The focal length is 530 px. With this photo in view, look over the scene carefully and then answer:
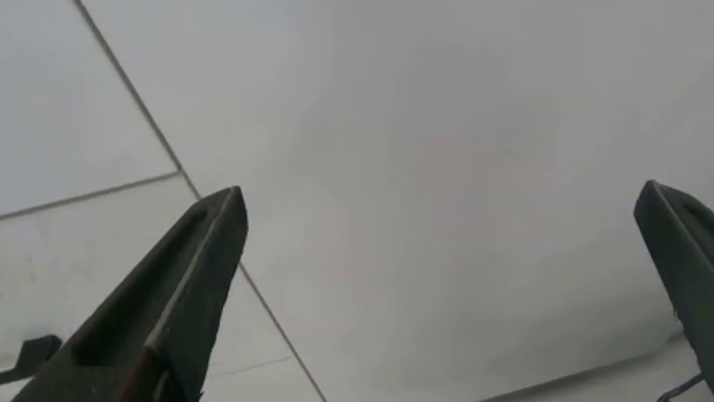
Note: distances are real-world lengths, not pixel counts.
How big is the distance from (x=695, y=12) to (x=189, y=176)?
0.815 ft

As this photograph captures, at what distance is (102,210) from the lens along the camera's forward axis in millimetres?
262

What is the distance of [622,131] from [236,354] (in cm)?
29.7

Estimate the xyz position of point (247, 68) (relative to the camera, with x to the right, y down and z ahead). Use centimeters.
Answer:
(-4.3, -5.3, 21.9)

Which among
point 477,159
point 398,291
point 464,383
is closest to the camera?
point 477,159

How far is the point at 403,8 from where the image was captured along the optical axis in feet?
0.693

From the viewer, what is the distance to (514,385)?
548 mm

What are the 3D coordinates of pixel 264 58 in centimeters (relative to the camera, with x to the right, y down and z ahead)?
(-3.6, -5.6, 21.7)

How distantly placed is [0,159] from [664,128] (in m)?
0.331

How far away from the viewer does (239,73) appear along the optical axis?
0.220 metres

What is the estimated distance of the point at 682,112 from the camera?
286 mm

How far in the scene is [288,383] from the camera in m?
0.439

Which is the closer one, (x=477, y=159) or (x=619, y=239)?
(x=477, y=159)

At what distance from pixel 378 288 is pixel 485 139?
0.134 metres

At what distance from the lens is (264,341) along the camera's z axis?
14.96 inches

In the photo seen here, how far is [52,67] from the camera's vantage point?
206 millimetres

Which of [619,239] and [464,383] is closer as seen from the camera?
[619,239]

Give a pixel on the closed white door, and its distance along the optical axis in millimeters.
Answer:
(504, 171), 294 millimeters
